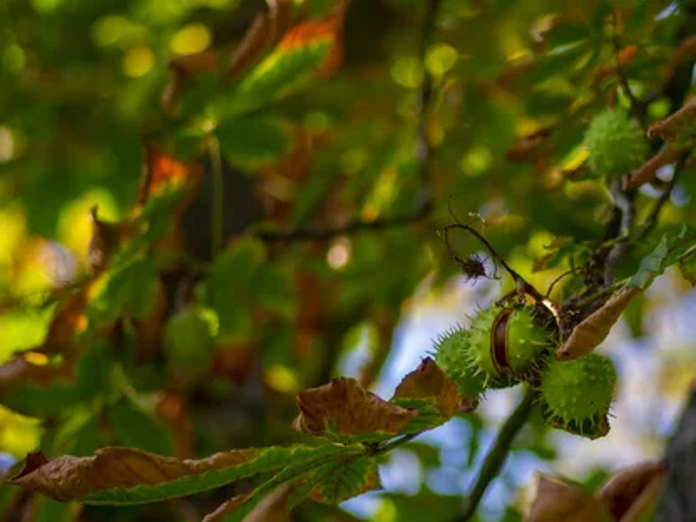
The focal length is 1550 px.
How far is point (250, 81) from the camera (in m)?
1.365
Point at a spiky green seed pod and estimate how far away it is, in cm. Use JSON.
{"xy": [579, 394], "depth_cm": 100.7}
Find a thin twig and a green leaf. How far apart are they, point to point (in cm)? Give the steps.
Thin twig: at (470, 497), depth: about 114.7 cm
Green leaf: at (153, 472), depth: about 87.9 cm
Gap in the image plane: about 18.0 cm
Depth gap = 114.7 - 87.9 = 26.8 cm
Distance = sqrt(gap in the image plane^2 + depth gap^2) = sqrt(18.0^2 + 26.8^2) = 32.3 cm
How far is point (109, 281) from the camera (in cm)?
127.2
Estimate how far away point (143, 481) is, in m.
0.883
